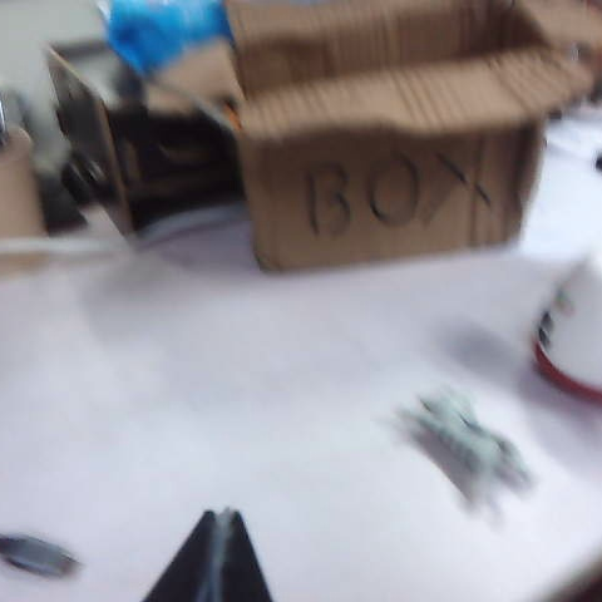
How much must you move, and which ways, to put your fingers on the box located at 393,113?
right 6.2 centimeters / up 2.5 centimeters / forward 22.6 centimeters
